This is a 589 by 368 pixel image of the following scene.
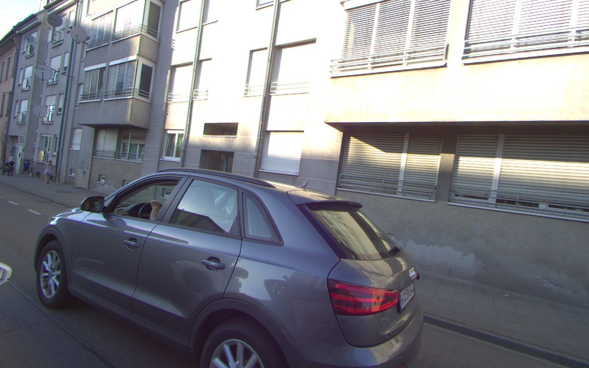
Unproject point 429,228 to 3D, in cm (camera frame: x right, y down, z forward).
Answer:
(309, 80, 701)

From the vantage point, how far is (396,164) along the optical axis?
25.0 feet

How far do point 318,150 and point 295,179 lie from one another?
3.67 ft

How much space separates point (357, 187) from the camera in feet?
26.5

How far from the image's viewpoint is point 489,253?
6327 mm

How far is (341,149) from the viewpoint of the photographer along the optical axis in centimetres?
836

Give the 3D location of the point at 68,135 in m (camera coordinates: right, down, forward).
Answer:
(-14.42, -3.46, 19.20)

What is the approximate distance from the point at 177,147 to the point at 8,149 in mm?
24993

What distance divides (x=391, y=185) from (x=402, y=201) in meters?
0.47

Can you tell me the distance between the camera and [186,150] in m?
12.3

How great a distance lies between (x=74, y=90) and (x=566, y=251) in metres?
24.5

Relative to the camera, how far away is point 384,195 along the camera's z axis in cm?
765

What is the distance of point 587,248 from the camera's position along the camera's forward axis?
5.51 metres

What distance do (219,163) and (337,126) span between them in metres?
6.36

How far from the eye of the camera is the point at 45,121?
69.9 ft

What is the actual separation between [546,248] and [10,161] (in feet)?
100

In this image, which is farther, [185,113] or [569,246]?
[185,113]

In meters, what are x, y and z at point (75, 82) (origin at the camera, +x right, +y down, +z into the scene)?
(-14.02, -6.71, 19.22)

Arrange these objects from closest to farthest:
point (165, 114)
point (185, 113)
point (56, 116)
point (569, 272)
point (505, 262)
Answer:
point (569, 272) → point (505, 262) → point (185, 113) → point (165, 114) → point (56, 116)

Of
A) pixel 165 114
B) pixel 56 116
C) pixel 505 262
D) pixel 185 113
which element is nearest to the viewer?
pixel 505 262

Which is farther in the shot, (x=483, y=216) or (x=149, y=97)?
(x=149, y=97)

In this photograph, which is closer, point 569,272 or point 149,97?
point 569,272

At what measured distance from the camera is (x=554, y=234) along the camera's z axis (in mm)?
5784
